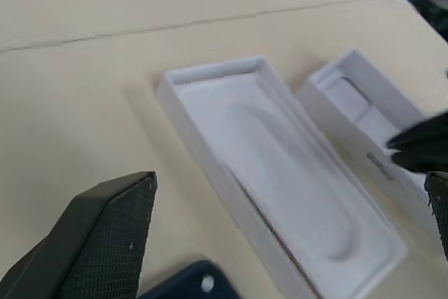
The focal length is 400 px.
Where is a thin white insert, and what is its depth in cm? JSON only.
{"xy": [285, 178], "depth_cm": 26.9}
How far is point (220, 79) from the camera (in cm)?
29.4
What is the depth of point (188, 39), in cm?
30.1
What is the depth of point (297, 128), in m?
0.306
